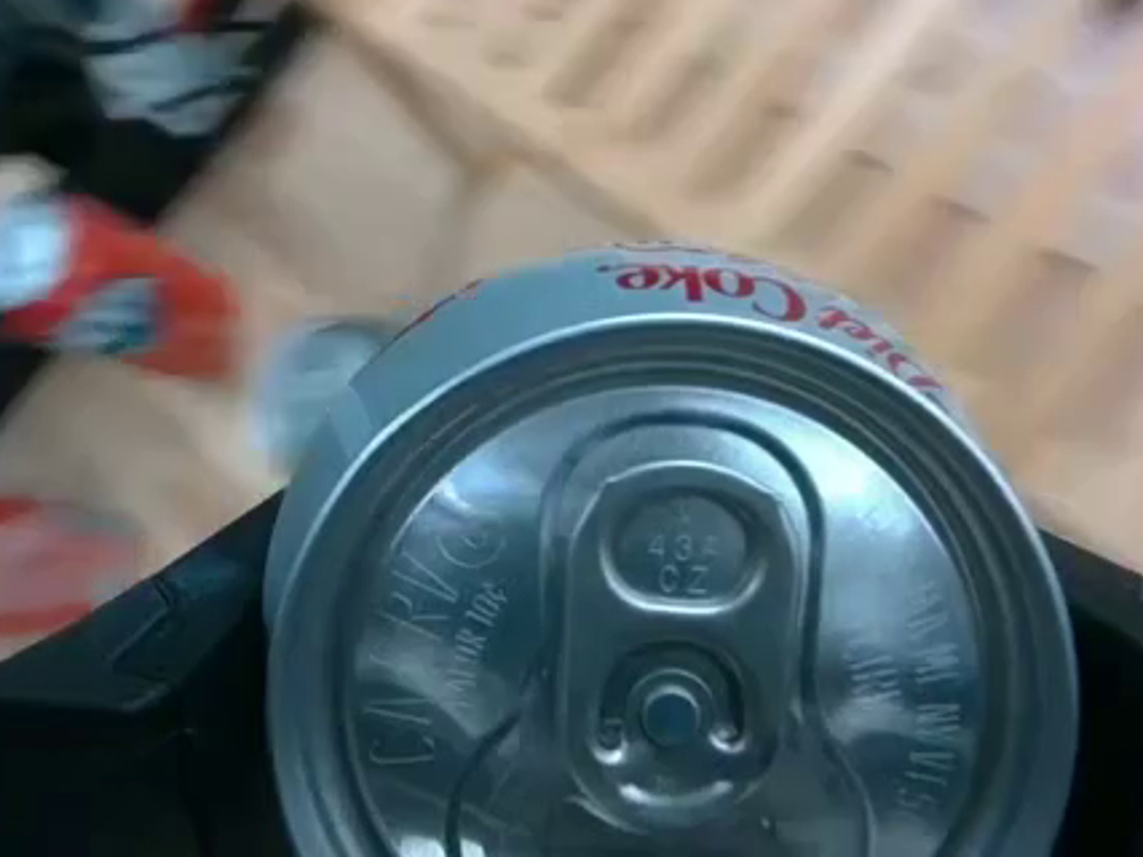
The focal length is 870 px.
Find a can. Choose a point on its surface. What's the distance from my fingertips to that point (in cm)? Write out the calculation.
Where the fingertips would meet: pixel (641, 516), depth ≈ 10.9 cm
Can: pixel (665, 614), depth ≈ 7.0 cm
Forward = object depth - fingertip depth = 7.0 - 10.9 = -3.9 cm
Right of the fingertips ≈ -0.2 cm
Down from the fingertips ≈ 0.1 cm
Distance = sqrt(forward^2 + right^2 + down^2) = sqrt((-3.9)^2 + (-0.2)^2 + 0.1^2) = 3.9 cm
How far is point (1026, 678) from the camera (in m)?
0.071
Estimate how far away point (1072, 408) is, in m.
0.352
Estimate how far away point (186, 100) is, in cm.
48.8
